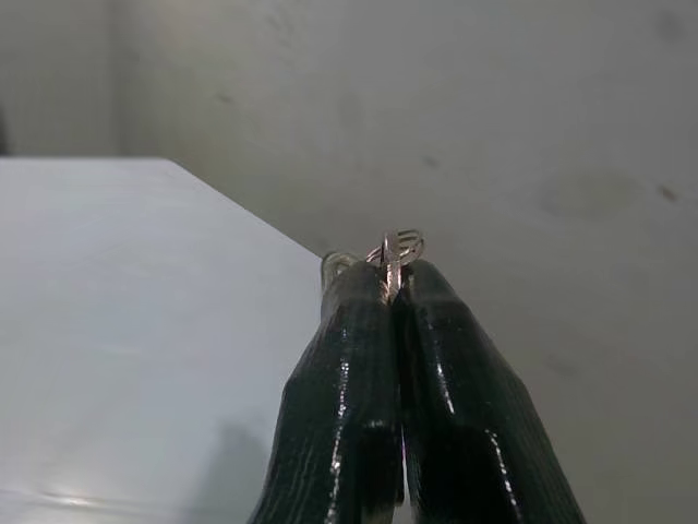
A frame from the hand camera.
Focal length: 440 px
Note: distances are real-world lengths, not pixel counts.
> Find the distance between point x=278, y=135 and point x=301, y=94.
I get 9.7 cm.
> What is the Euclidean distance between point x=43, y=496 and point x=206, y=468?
About 7.8 cm apart.
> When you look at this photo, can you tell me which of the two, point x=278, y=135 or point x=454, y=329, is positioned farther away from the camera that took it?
Looks like point x=278, y=135.
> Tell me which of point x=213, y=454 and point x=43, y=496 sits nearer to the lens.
Point x=43, y=496 is in front.
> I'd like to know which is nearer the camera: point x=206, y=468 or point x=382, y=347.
Point x=382, y=347 is nearer.
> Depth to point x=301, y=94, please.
I'd estimate 83.2 cm.
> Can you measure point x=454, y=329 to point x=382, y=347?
Estimated: 1.1 cm.
